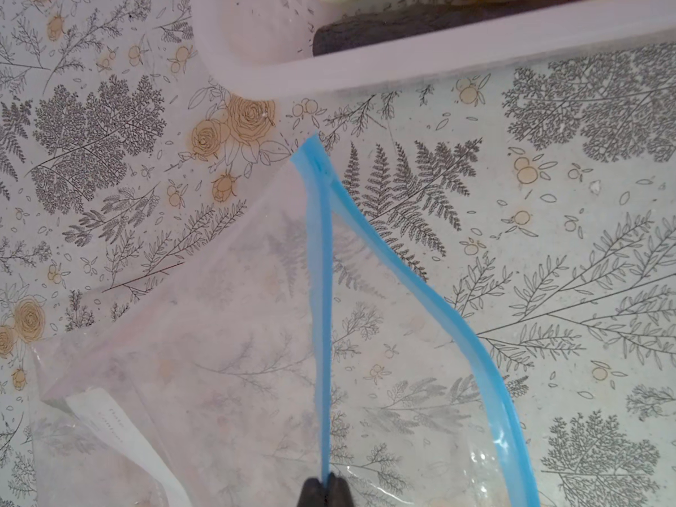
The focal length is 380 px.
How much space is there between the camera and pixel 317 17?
0.850 feet

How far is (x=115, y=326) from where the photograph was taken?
0.31 metres

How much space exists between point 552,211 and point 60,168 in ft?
1.30

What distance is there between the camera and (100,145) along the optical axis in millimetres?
330

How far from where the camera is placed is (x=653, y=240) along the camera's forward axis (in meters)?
0.22

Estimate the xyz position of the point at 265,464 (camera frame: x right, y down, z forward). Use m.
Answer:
(-0.055, 0.147, 0.272)

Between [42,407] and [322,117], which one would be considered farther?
[42,407]

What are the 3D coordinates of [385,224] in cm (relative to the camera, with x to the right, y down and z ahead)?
(3.2, -1.7, 26.3)

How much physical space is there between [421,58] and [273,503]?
282 mm

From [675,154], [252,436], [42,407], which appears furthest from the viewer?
[42,407]

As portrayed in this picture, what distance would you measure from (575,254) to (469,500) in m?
0.16

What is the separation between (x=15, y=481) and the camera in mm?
347

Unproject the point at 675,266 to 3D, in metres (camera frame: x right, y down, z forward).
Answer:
(0.189, 0.008, 0.219)

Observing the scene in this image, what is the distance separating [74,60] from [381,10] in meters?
0.27

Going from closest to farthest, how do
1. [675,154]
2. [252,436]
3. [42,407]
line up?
[675,154] < [252,436] < [42,407]

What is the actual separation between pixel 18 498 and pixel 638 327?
534 mm

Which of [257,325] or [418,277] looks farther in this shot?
[257,325]

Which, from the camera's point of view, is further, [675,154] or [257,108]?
[257,108]

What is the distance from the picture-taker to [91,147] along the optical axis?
33.2cm

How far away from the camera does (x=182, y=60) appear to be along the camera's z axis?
0.31 m

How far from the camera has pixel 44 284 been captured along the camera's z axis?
343mm

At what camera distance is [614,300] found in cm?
22.6

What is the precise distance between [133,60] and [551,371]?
0.38 meters
